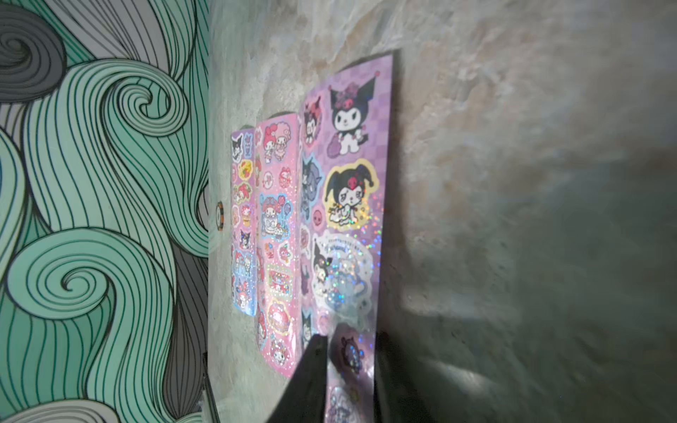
### Now find how far the purple sheet at [347, 190] is from the spot at pixel [306, 362].
about 2.2 inches

### What's the distance to the purple sheet at [347, 190] from the camera position?
about 3.4 inches

### What's the camera depth reading for the spot at pixel [276, 75]?
about 6.3 inches

### Which is at a greater distance from the camera, the spot at pixel [255, 133] or the spot at pixel [477, 17]?
the spot at pixel [255, 133]

